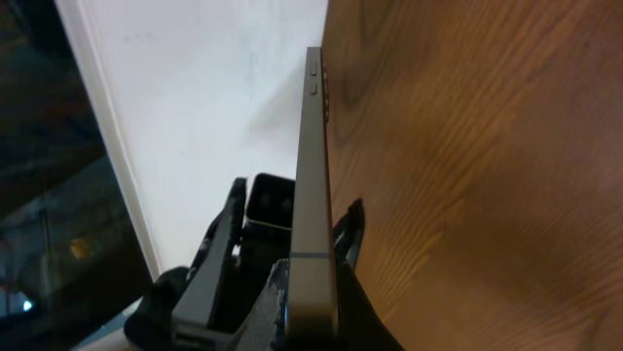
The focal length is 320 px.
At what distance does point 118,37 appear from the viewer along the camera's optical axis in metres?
0.390

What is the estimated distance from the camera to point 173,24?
410 millimetres

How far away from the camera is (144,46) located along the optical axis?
1.346 ft

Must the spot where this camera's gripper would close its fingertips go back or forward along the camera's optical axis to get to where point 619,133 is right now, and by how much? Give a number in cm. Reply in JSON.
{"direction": "forward", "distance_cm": 19.7}

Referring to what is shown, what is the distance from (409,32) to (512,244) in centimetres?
31.6

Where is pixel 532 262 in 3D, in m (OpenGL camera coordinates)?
(0.285, -0.113, -0.398)

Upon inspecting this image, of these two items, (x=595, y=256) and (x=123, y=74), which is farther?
(x=123, y=74)

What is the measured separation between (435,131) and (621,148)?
0.196m

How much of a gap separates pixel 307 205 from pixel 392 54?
0.440 m

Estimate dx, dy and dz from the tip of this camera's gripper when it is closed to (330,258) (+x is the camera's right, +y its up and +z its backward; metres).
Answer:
(0.005, 0.015, 0.019)

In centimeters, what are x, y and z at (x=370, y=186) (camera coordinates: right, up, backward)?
(11.9, -2.4, -60.8)

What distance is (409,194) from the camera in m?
0.531

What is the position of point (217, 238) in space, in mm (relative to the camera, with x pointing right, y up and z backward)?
(-51, -36, -176)

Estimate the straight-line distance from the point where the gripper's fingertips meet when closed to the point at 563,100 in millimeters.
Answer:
359

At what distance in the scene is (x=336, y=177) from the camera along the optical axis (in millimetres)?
690

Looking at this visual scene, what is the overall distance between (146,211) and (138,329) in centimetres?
39.8

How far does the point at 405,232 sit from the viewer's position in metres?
0.570

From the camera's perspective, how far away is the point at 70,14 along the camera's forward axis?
1.192ft

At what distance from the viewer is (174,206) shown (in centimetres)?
62.1

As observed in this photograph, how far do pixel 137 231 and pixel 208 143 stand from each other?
0.245 meters

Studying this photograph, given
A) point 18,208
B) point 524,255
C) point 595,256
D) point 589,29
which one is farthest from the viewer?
point 18,208

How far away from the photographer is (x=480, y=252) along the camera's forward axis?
45.6 centimetres

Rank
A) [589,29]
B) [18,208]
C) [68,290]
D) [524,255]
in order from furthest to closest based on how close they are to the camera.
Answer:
[68,290], [18,208], [524,255], [589,29]

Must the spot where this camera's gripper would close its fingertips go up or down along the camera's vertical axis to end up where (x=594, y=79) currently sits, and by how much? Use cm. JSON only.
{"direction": "up", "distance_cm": 12.4}

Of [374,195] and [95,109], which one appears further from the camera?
[374,195]

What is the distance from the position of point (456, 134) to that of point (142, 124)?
1.497 feet

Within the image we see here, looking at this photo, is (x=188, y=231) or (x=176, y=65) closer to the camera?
(x=176, y=65)
